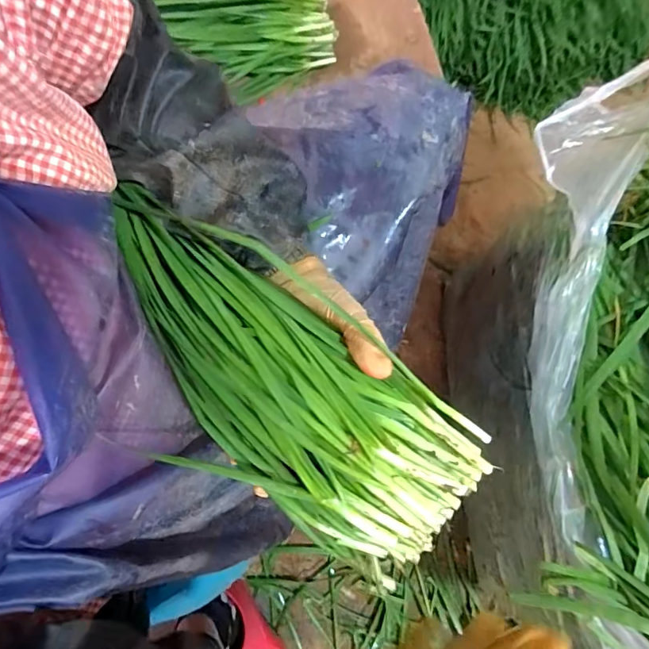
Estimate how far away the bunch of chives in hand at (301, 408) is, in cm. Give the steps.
Edges: (112, 197), (477, 489)
Physical size ≈ 32.1 cm
Apparent size = √((477 − 112)² + (489 − 197)²) = 467 px
Focal length ≈ 460 px
Depth = focal length × physical size ÷ apparent size = 460 × 32.1 ÷ 467 = 31.6 cm
